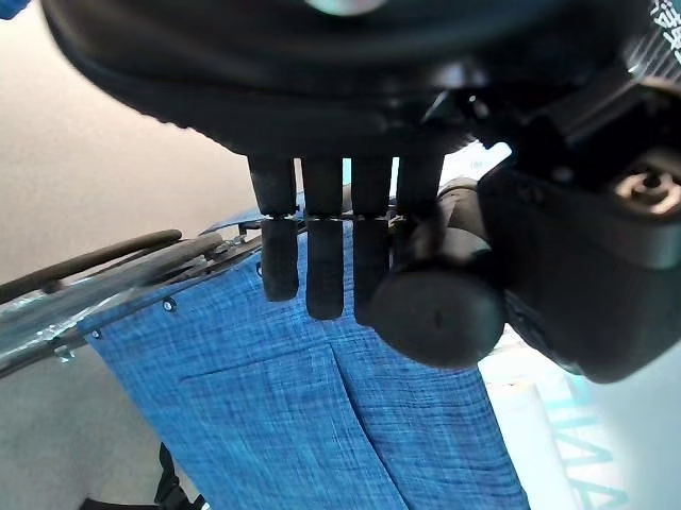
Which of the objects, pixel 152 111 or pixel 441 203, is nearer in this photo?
pixel 152 111

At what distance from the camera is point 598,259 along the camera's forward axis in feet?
0.196

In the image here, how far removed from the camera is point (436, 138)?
0.078 metres

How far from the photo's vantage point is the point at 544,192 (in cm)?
6.2

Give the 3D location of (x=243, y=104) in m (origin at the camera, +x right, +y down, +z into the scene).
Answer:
(-0.023, -0.033, 0.066)

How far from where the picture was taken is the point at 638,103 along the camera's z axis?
5.3cm

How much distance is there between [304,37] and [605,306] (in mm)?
73

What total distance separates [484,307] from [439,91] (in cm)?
4.6

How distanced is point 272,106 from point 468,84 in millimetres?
39

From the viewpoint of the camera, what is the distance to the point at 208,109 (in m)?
0.067

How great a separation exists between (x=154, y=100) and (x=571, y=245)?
0.086m

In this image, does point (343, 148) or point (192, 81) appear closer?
point (192, 81)

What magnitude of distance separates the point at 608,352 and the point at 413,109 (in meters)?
0.064

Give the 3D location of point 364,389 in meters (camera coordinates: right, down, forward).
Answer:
(0.008, 0.117, 0.307)

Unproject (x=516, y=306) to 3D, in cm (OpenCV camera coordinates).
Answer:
(3.9, 1.0, 8.0)

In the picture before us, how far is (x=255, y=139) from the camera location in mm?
78

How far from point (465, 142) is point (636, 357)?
57 mm

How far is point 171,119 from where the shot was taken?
0.070 metres

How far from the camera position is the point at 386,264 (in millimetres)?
110

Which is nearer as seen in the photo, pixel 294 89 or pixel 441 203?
pixel 294 89

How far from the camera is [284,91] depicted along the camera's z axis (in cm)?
6.4
